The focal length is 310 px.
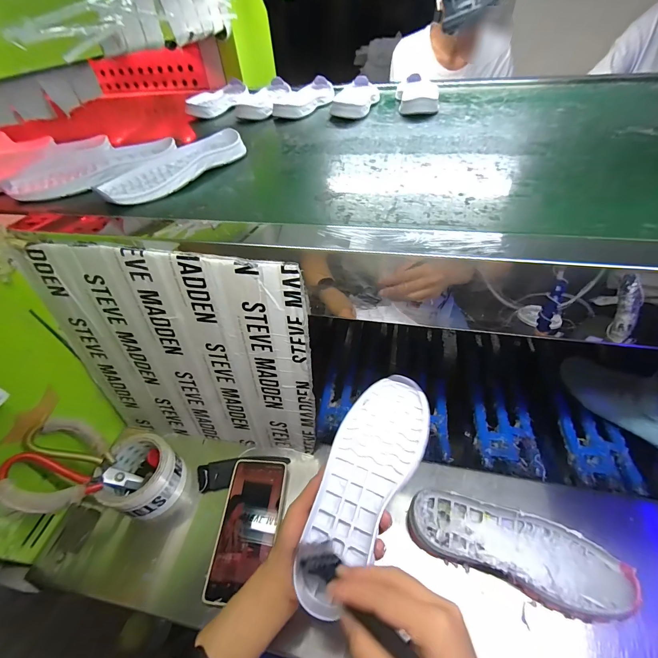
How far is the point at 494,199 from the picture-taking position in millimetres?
343

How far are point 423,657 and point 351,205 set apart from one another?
38.7cm

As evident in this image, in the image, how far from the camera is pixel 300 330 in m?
0.340

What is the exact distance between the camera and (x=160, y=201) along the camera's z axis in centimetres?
39.8

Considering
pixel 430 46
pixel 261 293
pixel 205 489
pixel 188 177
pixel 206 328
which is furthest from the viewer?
pixel 430 46

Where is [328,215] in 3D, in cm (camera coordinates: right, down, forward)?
(-0.1, -12.6, 34.8)

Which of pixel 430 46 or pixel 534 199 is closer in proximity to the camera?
pixel 534 199

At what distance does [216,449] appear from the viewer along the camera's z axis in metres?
0.519

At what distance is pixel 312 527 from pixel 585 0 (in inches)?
71.02

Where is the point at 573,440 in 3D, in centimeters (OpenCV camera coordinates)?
(41.1, 18.8, 52.6)

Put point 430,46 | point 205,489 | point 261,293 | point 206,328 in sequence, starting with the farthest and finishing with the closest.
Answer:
point 430,46
point 205,489
point 206,328
point 261,293

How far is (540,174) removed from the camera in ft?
1.249

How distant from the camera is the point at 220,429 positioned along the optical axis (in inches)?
19.88

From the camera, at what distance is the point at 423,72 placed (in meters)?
1.148

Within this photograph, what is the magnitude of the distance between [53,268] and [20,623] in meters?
1.259

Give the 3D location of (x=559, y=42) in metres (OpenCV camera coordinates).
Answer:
(0.876, -1.085, 1.190)

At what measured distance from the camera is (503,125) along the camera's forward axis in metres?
0.514

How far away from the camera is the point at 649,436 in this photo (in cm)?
49.6

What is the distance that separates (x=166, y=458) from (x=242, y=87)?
848 millimetres

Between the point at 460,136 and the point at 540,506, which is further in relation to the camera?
the point at 460,136

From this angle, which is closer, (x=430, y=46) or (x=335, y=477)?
(x=335, y=477)

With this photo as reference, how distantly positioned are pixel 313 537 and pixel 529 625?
27.1 cm

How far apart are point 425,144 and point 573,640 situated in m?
0.646
